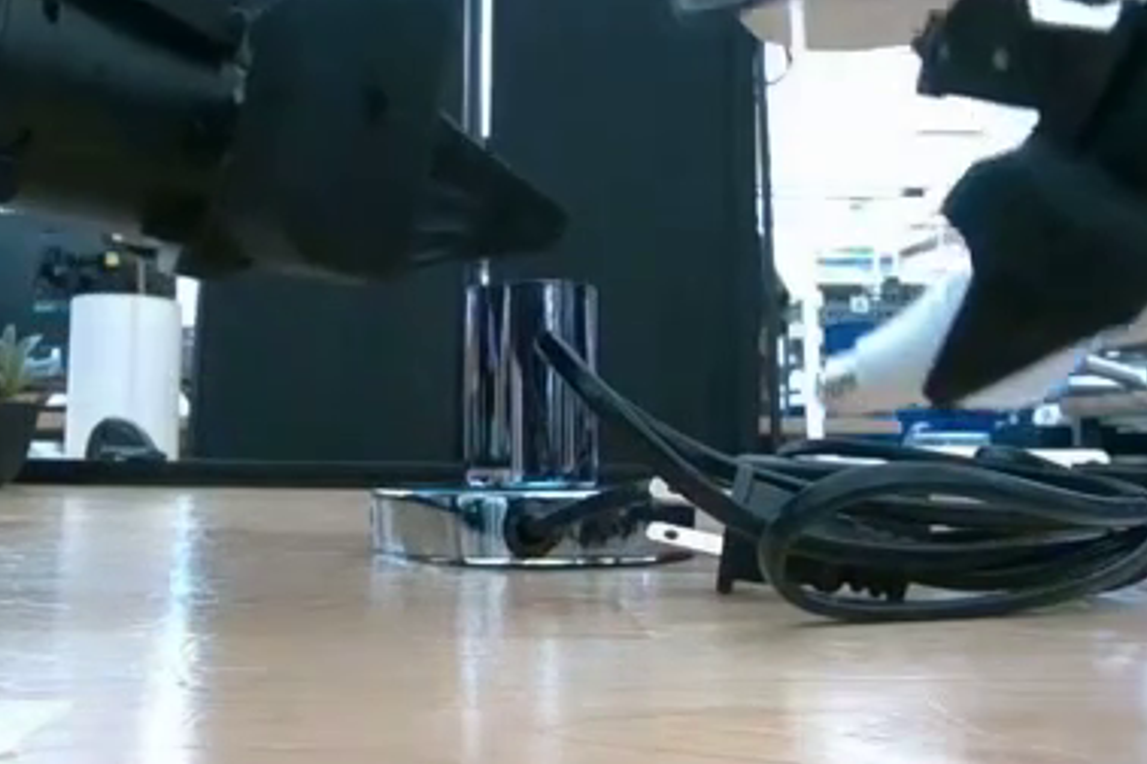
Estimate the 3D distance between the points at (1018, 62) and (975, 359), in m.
0.100
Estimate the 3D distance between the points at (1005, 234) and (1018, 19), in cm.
8.0
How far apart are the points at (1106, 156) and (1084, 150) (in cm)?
0.7
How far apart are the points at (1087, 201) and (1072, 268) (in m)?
0.018
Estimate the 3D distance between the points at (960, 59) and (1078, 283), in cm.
9.3
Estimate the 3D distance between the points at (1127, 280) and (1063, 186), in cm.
3.0
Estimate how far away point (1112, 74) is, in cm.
31.1
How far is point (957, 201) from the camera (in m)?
0.288
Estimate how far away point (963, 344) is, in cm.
34.6
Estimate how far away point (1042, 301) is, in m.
0.324
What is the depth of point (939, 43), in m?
0.331
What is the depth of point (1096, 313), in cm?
27.0
